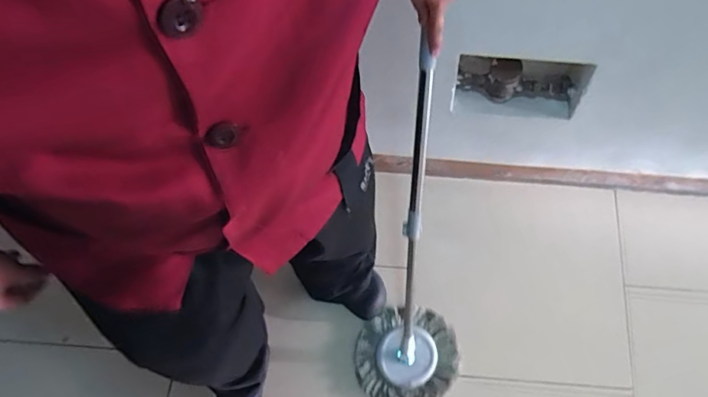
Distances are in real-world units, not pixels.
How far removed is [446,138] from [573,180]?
44.8 cm

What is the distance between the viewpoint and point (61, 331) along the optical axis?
4.527 feet

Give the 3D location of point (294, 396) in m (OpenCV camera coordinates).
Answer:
(-0.155, 0.531, 1.287)

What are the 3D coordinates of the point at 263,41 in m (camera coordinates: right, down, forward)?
(-0.045, -0.080, 0.265)

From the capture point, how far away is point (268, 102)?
297 mm

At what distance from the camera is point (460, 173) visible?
4.765 ft

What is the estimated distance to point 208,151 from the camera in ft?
1.031

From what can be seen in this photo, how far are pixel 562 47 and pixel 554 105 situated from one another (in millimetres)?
208

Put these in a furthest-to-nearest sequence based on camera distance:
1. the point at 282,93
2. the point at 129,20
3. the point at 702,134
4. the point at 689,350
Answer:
the point at 689,350
the point at 702,134
the point at 282,93
the point at 129,20

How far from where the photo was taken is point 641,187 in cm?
137.9

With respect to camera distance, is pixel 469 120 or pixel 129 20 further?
pixel 469 120

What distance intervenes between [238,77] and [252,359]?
98.7cm

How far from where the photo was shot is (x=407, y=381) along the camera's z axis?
120.9cm

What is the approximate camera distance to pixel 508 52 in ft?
3.349

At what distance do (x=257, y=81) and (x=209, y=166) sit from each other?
6.8 cm

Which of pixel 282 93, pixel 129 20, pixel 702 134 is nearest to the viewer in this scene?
pixel 129 20

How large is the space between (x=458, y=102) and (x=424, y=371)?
2.271 feet

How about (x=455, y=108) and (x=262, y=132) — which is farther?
(x=455, y=108)

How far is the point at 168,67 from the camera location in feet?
0.790

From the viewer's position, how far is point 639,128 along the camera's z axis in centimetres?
115.0

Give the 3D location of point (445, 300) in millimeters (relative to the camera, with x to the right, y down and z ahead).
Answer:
(286, 316, 1461)

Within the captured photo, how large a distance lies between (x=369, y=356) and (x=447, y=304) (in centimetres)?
33.6

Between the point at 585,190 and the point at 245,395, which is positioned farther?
the point at 585,190
